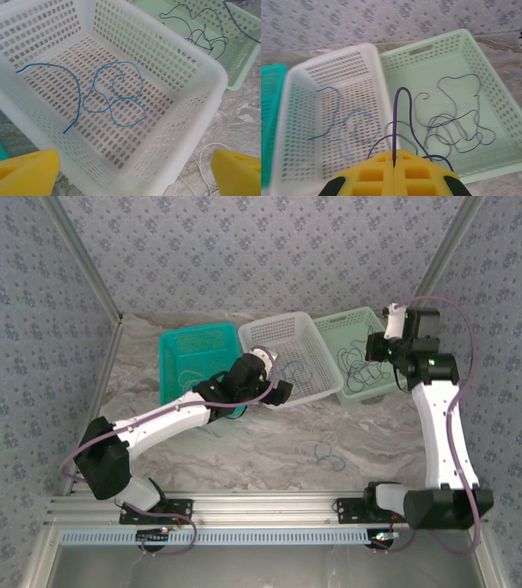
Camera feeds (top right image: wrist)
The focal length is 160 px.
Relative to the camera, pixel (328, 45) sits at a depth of 62.3cm.
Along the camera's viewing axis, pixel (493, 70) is 34.4cm out.
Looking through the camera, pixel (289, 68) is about 60.1cm away.
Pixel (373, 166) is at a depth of 7.3cm.
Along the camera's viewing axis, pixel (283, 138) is 35.4cm out.
